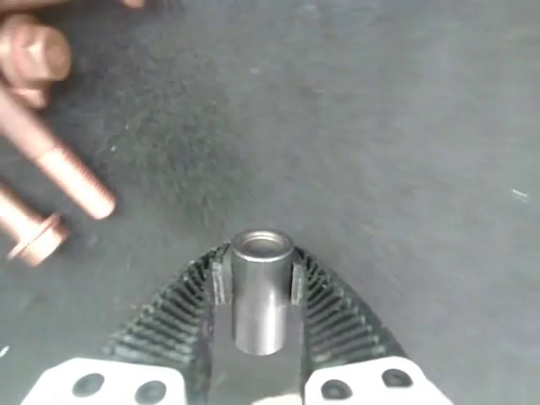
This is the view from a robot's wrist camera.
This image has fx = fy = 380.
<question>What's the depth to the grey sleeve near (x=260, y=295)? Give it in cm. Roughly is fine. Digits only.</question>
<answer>12</answer>
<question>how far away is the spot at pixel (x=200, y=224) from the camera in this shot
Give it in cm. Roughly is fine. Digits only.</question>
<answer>15</answer>
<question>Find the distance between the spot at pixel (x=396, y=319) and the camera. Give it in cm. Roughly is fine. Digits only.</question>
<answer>17</answer>
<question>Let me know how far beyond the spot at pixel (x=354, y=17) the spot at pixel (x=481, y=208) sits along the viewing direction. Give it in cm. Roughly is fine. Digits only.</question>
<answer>3</answer>
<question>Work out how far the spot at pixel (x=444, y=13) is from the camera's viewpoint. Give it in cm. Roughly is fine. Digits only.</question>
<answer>11</answer>
